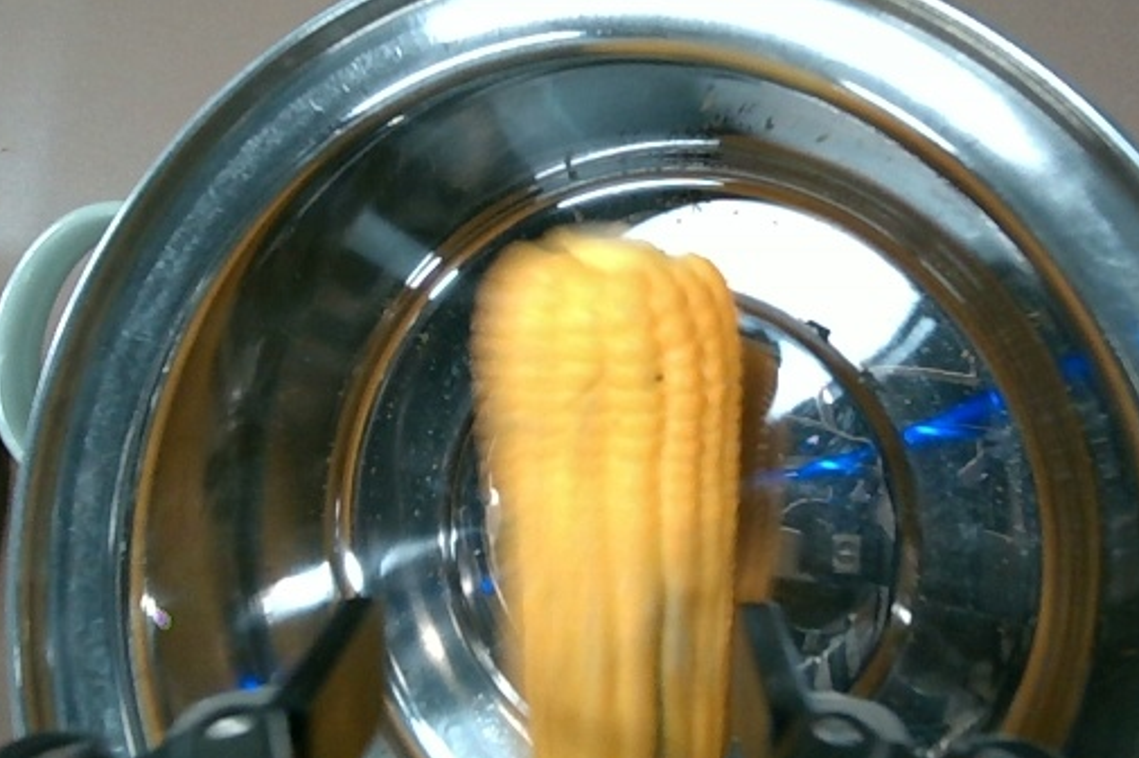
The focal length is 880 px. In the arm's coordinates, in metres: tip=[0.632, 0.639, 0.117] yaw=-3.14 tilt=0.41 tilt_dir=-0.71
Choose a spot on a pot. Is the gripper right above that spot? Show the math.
Pot: at (639, 75)
Going straight down, the gripper lands at: (585, 632)
Error right in the image ≈ 0.015 m
Error up in the image ≈ 0.112 m
Image right, in the arm's axes = (cos(yaw), sin(yaw)) = (cos(-3.14), sin(-3.14)) = (-1.000, -0.002)
Image up, in the arm's axes = (-sin(yaw), cos(yaw)) = (0.002, -1.000)
Move = error right · image right + error up · image up = 0.015 · (-1.000, -0.002) + 0.112 · (0.002, -1.000) = (-0.015, -0.112) m
Target = tip + move = (0.632, 0.639) + (-0.015, -0.112) = (0.617, 0.527) m
Length of the move = √((-0.015)² + (-0.112)²) = 0.113 m
Lined up (within 0.02 m)? 0.113 ≥ 0.02, so no
